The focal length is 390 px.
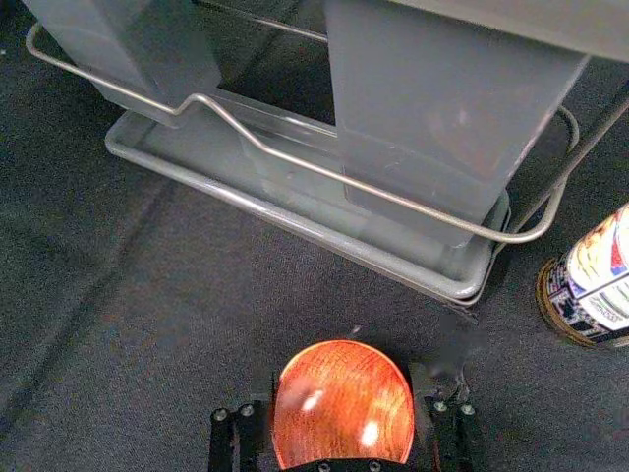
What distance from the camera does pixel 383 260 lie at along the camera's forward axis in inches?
7.72

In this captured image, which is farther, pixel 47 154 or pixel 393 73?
pixel 47 154

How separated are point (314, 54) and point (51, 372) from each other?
25.8cm

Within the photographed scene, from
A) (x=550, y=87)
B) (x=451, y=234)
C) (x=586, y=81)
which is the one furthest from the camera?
(x=586, y=81)

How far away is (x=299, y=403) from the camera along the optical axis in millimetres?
181

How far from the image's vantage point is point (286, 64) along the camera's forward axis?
274 mm

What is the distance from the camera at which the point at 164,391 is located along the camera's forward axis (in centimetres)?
20.1

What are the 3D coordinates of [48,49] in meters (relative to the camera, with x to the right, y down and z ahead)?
(-0.207, -0.146, 0.299)

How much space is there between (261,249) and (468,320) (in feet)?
0.385

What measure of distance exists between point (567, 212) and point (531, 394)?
0.102 meters

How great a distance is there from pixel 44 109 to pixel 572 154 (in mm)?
332

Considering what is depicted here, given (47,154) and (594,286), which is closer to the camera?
(594,286)

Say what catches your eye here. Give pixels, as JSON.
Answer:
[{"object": "spoon", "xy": [344, 398]}]

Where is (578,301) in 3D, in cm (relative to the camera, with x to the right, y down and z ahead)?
(10.9, 2.7, 15.8)

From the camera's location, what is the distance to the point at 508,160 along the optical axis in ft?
0.359

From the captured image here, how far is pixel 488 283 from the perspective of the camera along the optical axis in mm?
203

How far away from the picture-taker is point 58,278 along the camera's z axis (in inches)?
9.06

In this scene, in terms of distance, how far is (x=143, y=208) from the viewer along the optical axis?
0.797 feet
